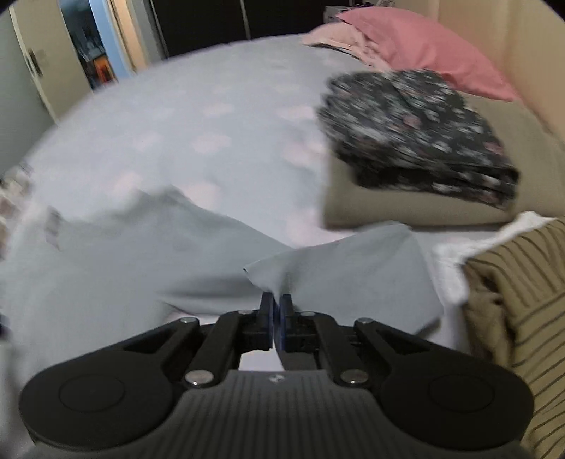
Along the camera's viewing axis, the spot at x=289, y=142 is 40.7 cm out.
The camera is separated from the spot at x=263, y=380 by 5.6 cm.
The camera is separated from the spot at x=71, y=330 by 24.3 cm.
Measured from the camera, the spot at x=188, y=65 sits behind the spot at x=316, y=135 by 47.0 cm.
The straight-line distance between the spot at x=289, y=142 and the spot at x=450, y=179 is 25.7 cm.
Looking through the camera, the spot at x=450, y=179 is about 23.5 cm away.
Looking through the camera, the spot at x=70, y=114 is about 90.9 cm away.
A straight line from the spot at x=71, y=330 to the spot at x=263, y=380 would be 32.8 cm long.
